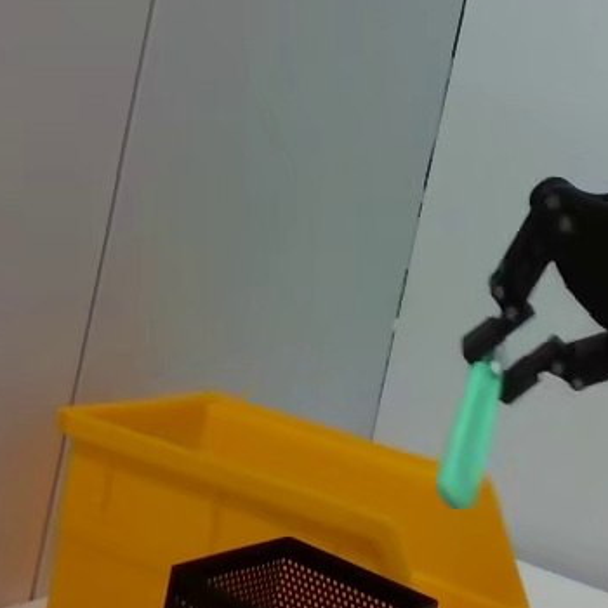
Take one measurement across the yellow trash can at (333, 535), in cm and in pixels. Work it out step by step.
Physical size ≈ 22.8 cm
Edges: (59, 535), (504, 535)
Apparent size = 504 − 59 = 445 px
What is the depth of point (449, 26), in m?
0.910
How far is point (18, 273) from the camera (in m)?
0.526
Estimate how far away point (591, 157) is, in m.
0.875
